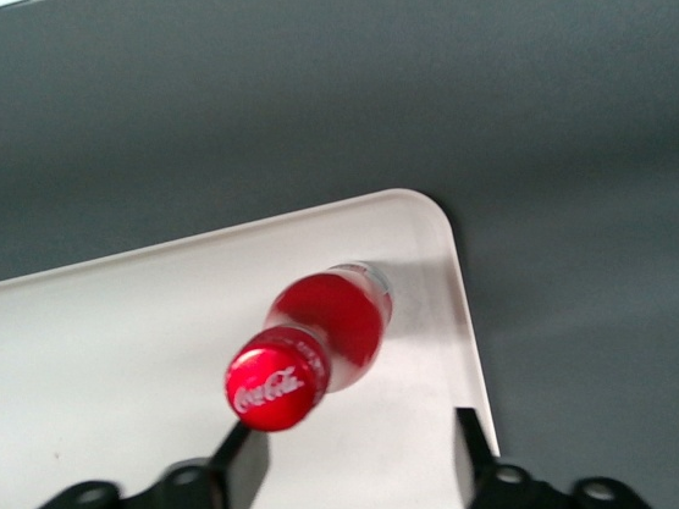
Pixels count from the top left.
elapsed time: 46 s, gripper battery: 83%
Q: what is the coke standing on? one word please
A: tray
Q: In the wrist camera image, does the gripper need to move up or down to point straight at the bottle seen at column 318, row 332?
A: Up.
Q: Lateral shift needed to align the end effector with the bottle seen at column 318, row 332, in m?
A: 0.011 m to the left.
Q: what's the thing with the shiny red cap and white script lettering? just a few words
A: a coca-cola bottle
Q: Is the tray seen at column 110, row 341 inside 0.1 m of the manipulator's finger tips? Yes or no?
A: No.
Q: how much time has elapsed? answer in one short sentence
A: 46 s have elapsed.
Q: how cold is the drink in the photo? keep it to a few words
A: can't tell from a photo
